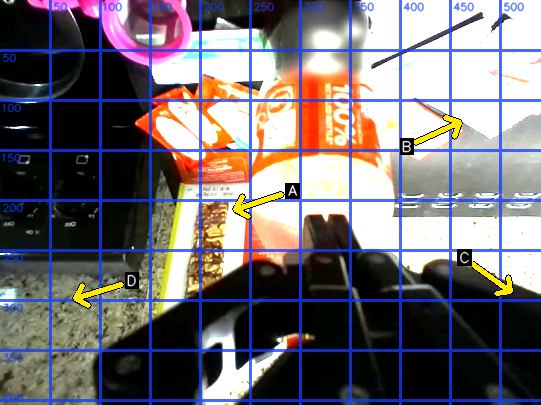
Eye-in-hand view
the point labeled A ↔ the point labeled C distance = 12 in
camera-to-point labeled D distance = 20 in
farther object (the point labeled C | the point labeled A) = The point labeled A
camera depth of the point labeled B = 14 in
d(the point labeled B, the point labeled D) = 19 in
